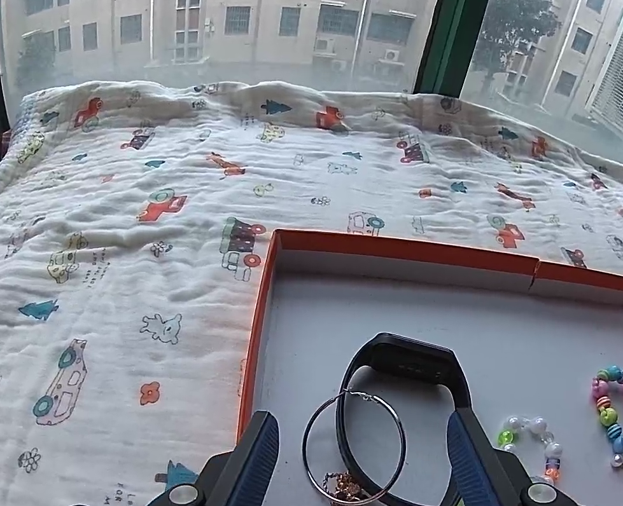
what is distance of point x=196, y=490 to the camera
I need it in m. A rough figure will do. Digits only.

0.07

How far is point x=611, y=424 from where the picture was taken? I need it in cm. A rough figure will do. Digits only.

17

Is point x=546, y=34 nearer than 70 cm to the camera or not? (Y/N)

Y

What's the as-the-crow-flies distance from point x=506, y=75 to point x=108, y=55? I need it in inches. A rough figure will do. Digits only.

20

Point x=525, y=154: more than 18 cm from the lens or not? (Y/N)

Y

